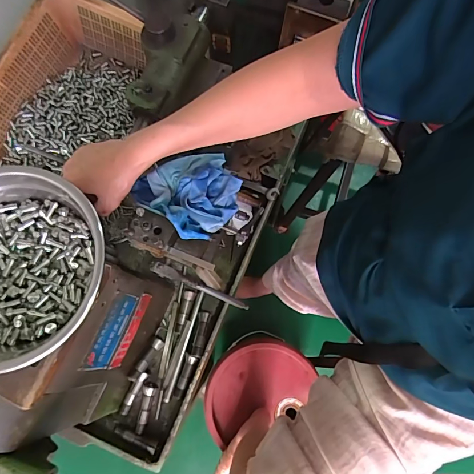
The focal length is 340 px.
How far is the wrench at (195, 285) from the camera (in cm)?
53.0
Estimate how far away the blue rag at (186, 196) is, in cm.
41.1
